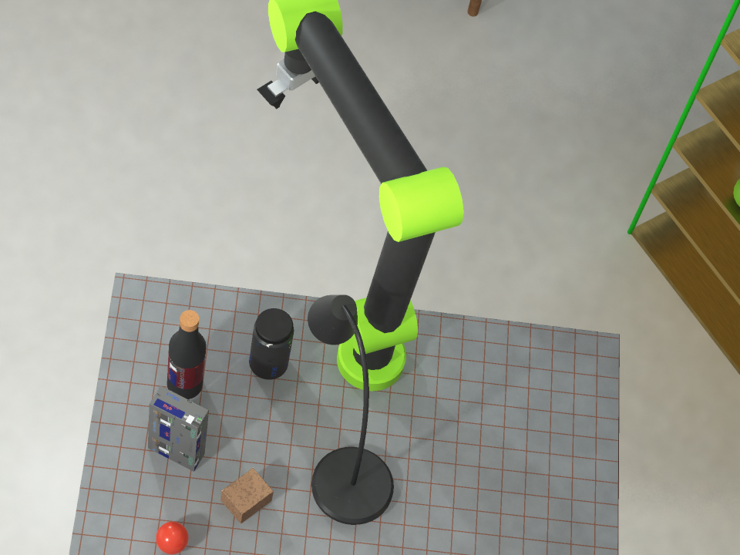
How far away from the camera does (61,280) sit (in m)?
4.142

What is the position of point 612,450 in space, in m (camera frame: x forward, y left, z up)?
(3.134, -0.411, -0.294)

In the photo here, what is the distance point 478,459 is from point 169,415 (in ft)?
1.787

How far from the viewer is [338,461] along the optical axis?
3044 mm

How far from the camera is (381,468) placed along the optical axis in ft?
9.999

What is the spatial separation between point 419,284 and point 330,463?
1.254m

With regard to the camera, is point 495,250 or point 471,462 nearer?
point 471,462

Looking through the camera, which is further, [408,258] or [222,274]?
[222,274]

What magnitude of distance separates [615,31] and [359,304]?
191.4 centimetres

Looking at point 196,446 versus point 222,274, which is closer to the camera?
point 196,446

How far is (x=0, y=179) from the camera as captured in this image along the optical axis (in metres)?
4.253

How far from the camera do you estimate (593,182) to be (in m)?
4.446

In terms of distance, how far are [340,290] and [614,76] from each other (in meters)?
0.949

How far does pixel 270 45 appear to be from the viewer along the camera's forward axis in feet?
14.871

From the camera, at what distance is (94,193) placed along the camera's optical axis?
426.5 cm

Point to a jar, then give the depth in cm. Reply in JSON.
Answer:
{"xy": [271, 344], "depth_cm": 301.1}

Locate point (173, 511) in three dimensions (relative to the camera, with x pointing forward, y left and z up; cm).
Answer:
(298.6, 31.8, -37.8)

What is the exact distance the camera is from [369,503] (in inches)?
118.65
